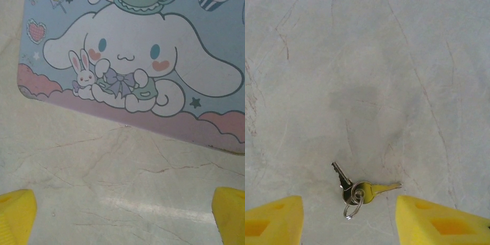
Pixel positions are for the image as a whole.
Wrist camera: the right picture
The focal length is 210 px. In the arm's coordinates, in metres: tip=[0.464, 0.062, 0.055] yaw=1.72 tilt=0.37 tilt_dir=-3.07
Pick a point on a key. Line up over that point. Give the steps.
Key: pixel (340, 177)
Spot straight below the gripper: (347, 181)
Error right in the image ≈ -0.004 m
Error up in the image ≈ 0.004 m
Image right, in the arm's axes = (cos(yaw), sin(yaw)) = (cos(1.72), sin(1.72)) = (-0.149, 0.989)
Image up, in the arm's axes = (-sin(yaw), cos(yaw)) = (-0.989, -0.149)
Move = error right × image right + error up × image up = -0.004 × (-0.149, 0.989) + 0.004 × (-0.989, -0.149) = (-0.003, -0.005) m
Target = tip + move = (0.464, 0.062) + (-0.003, -0.005) = (0.461, 0.057) m
Distance to move = √((-0.003)² + (-0.005)²) = 0.006 m
Already lined up (within 0.02 m)? 0.006 < 0.02, so yes
